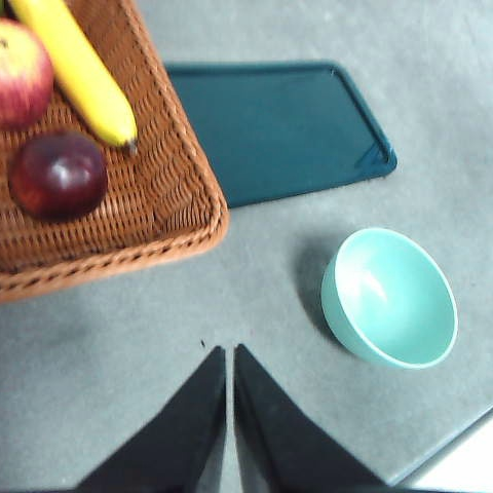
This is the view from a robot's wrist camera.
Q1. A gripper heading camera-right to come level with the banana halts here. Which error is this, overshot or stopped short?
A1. overshot

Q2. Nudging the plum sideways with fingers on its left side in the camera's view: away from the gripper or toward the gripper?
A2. toward the gripper

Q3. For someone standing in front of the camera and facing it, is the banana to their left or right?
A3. right

